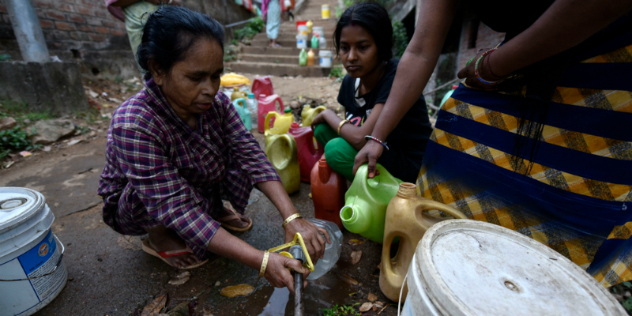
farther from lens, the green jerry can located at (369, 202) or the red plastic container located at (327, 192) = red plastic container
